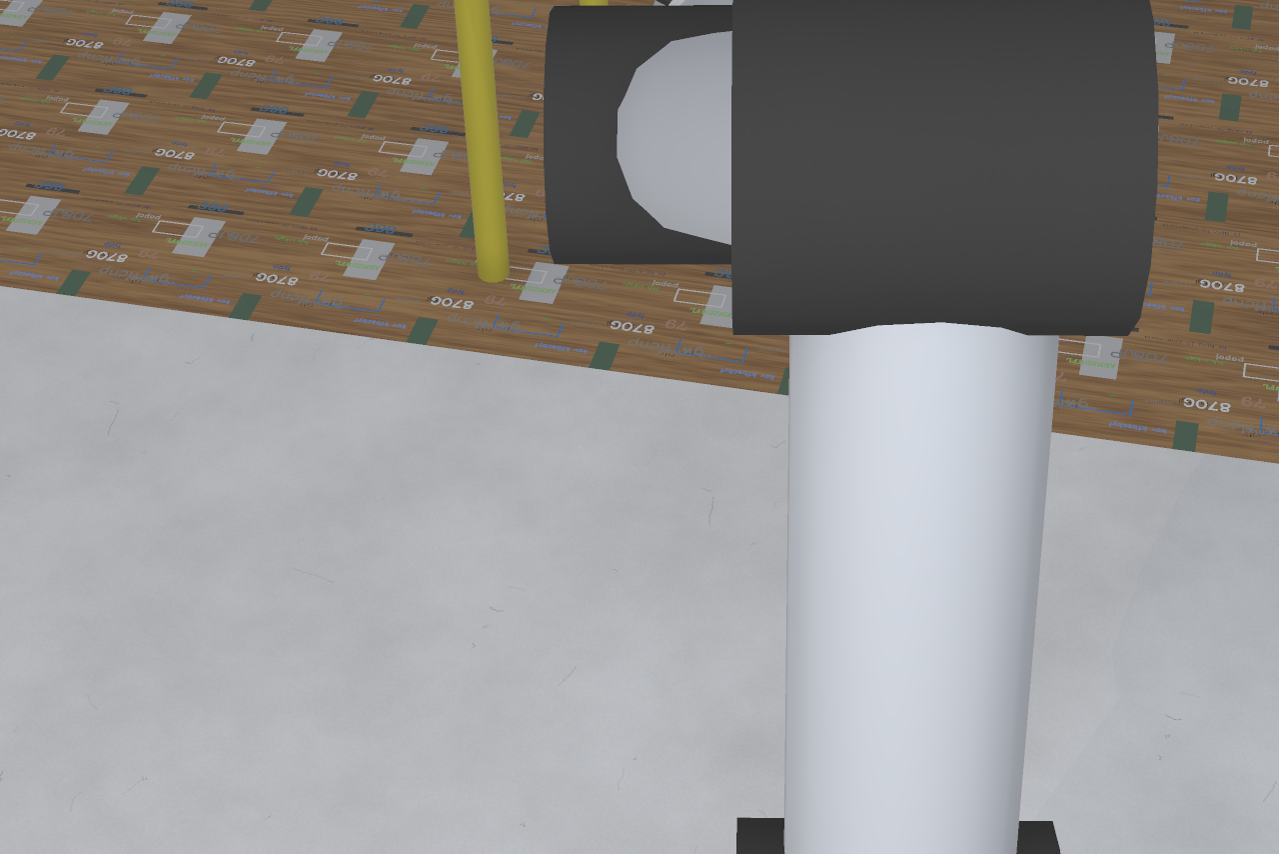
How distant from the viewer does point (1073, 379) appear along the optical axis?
6.901 ft

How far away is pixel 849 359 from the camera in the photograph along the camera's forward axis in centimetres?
50.2

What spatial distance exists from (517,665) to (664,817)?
3.30 inches

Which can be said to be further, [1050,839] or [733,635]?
[733,635]

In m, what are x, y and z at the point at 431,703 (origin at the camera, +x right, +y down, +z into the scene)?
(-0.069, 0.092, 0.849)

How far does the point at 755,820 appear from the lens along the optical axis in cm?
62.8

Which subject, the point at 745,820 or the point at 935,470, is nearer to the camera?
the point at 935,470

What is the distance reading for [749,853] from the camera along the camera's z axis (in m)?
0.613

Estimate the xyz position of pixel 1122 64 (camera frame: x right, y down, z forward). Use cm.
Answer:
(8.8, -6.6, 46.6)

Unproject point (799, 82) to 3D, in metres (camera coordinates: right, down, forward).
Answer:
(0.029, -0.063, 0.467)

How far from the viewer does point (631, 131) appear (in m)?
0.660

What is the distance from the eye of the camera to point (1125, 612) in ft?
2.860

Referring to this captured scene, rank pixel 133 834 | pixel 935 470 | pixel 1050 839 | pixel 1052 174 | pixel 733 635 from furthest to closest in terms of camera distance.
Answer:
1. pixel 733 635
2. pixel 133 834
3. pixel 1050 839
4. pixel 935 470
5. pixel 1052 174

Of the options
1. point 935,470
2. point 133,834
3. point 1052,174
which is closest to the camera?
point 1052,174

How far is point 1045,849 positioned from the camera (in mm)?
611

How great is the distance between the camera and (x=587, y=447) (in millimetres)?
944

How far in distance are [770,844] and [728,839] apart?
0.189 meters

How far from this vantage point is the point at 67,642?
875 millimetres

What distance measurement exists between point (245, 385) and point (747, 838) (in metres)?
0.416

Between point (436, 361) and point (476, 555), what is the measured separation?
0.110 meters

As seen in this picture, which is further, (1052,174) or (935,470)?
(935,470)

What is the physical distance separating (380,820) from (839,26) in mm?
412

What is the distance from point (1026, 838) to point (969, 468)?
14.2 centimetres
